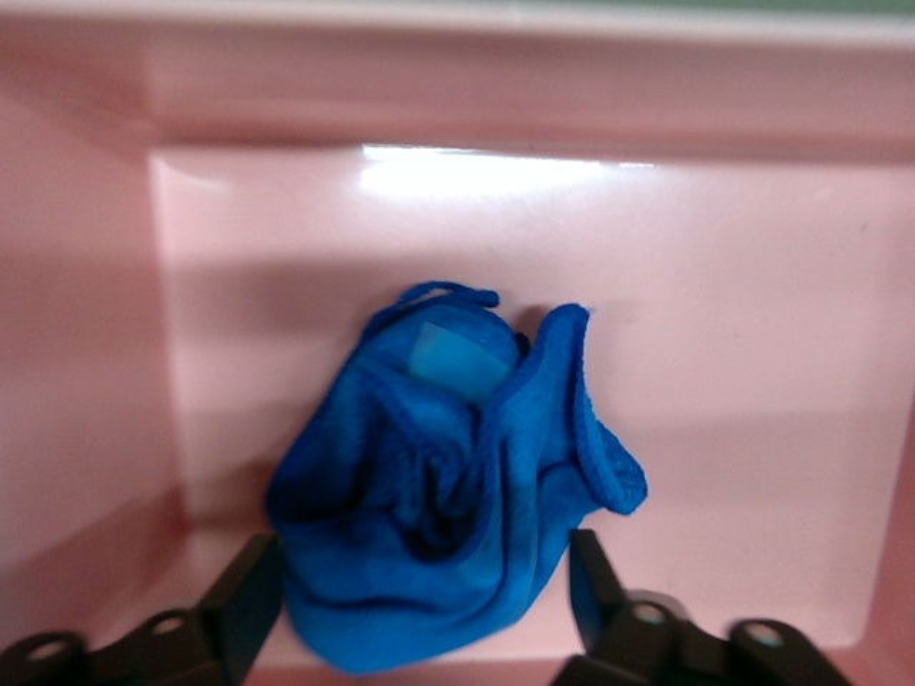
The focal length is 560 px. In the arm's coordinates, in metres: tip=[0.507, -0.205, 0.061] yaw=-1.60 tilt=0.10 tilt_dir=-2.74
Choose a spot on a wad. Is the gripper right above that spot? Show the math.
Wad: pixel (443, 485)
Spot straight below the gripper: (425, 487)
Gap right in the picture ~ 0.007 m
Gap up in the picture ~ 0.002 m
Picture right, in the arm's axes = (cos(yaw), sin(yaw)) = (cos(-1.60), sin(-1.60)) = (-0.029, -1.000)
Picture up, in the arm's axes = (-sin(yaw), cos(yaw)) = (1.000, -0.029)
Move = gap right * picture right + gap up * picture up = 0.007 * (-0.029, -1.000) + 0.002 * (1.000, -0.029) = (0.002, -0.007) m
Target = tip + move = (0.507, -0.205) + (0.002, -0.007) = (0.509, -0.212) m
Length of the move = sqrt(0.002**2 + (-0.007)**2) = 0.007 m
Lined up (within 0.02 m)? 0.007 < 0.02, so yes
